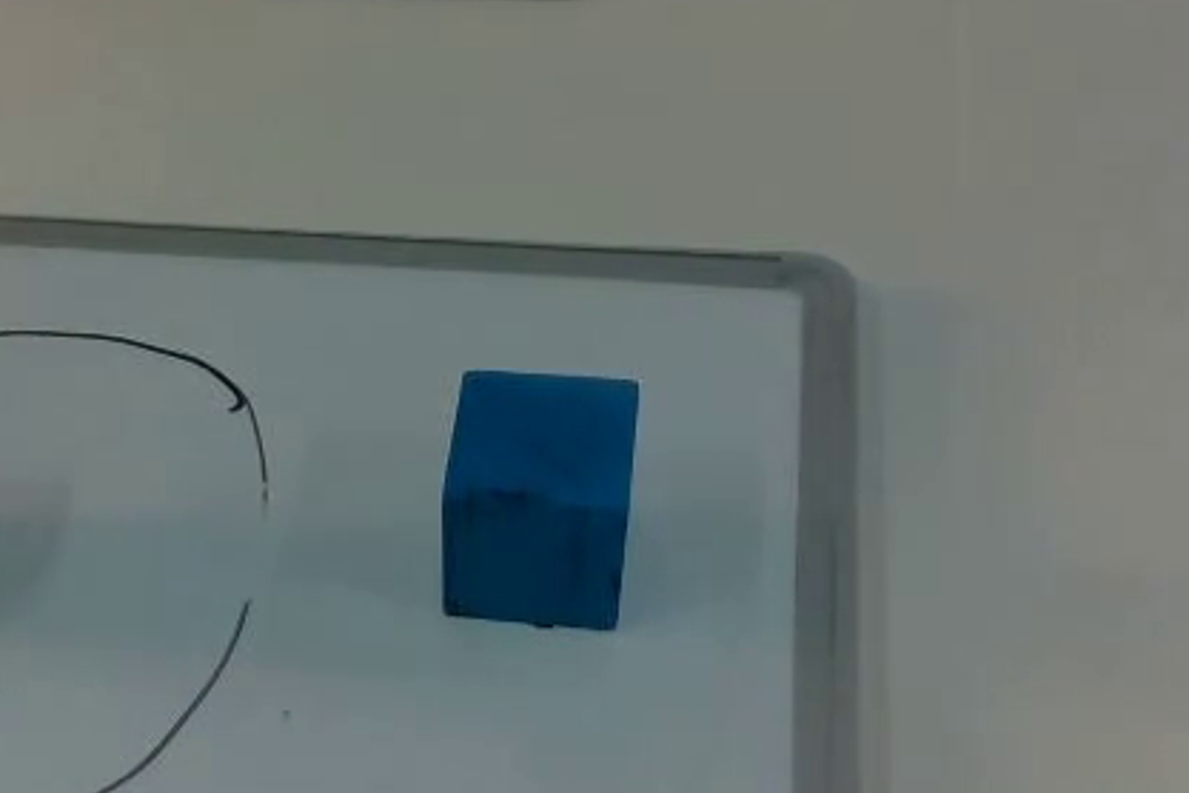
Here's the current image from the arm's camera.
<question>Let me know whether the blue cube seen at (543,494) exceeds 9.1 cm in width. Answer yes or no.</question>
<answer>No.</answer>
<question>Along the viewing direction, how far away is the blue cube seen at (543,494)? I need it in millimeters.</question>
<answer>It's 443 mm away.</answer>
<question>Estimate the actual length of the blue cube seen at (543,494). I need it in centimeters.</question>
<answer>Approximately 6.8 cm.</answer>
